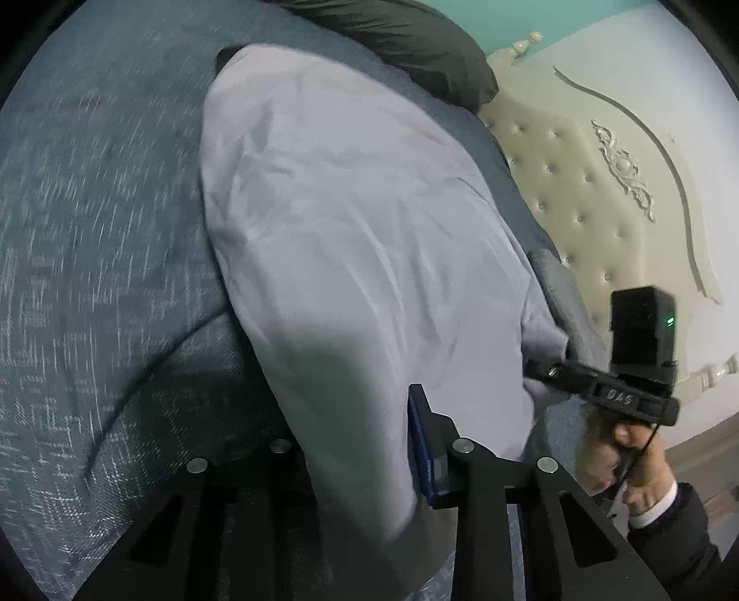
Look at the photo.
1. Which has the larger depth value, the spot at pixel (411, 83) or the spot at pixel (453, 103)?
spot at pixel (453, 103)
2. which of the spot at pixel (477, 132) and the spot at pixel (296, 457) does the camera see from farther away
spot at pixel (477, 132)
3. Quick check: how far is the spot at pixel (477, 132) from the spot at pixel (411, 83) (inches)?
10.8
